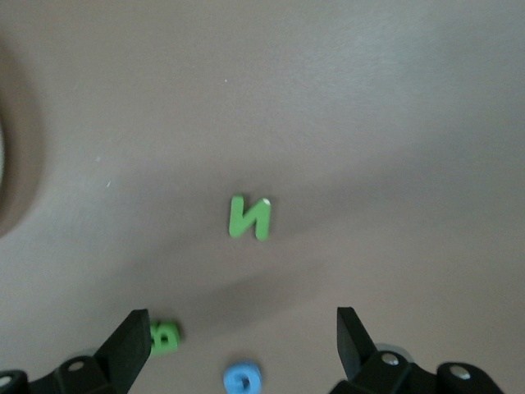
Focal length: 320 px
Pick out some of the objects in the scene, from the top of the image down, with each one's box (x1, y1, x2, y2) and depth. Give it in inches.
- green letter N: [229, 195, 271, 241], 9.4 in
- green letter B: [150, 322, 180, 356], 10.2 in

